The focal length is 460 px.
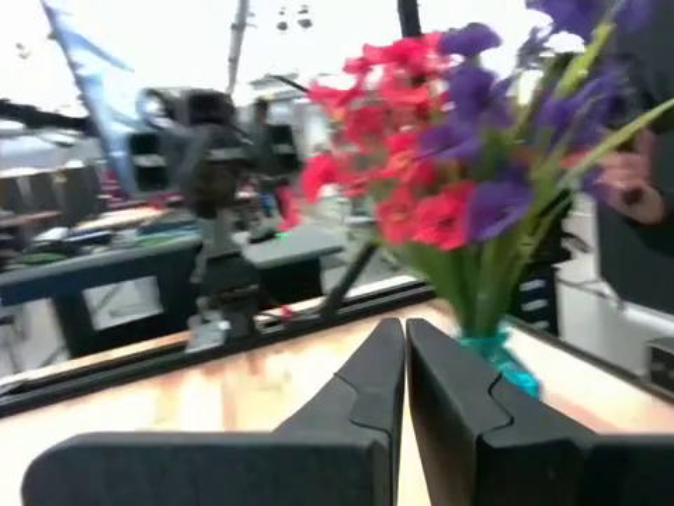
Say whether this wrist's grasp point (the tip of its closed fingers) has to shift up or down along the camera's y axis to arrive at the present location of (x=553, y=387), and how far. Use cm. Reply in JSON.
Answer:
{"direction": "down", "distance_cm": 12.3}

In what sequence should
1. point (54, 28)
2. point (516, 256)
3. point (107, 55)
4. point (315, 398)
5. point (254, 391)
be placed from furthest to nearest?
point (107, 55), point (54, 28), point (254, 391), point (516, 256), point (315, 398)

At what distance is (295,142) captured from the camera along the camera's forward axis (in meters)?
0.546

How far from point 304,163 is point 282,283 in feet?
1.847

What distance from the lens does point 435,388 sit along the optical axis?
0.075 meters

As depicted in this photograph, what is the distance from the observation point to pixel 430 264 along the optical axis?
31.3 cm

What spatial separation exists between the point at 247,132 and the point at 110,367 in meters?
0.436

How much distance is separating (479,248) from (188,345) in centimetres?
56.9

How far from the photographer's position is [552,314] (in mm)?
861

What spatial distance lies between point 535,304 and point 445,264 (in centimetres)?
62.9

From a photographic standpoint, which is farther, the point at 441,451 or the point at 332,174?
the point at 332,174

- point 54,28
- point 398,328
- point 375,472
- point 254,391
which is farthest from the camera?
point 54,28

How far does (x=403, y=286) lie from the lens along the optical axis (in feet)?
2.734

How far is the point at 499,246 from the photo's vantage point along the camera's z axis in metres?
0.288

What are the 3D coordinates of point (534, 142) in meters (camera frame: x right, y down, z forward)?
(0.116, -0.065, 0.261)

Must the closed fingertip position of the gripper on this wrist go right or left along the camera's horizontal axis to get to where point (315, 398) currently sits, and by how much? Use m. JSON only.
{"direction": "left", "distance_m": 0.020}

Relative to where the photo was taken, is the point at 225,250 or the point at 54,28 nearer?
the point at 225,250

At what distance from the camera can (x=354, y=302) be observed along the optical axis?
804mm

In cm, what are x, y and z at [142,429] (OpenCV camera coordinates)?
(-23.0, 20.9, 54.9)

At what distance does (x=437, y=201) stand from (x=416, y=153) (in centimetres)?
2.9

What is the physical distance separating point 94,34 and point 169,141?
0.822m

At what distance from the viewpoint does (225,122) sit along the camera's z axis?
53.2cm

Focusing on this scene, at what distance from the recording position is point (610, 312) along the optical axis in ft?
7.880

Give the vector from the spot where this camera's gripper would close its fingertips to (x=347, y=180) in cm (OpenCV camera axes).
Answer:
(-0.9, -6.8, 19.4)

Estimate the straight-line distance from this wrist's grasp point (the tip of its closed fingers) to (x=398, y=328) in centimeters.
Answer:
1.3

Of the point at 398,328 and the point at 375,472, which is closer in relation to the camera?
the point at 375,472

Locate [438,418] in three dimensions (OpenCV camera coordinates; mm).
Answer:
(17, 27, 74)
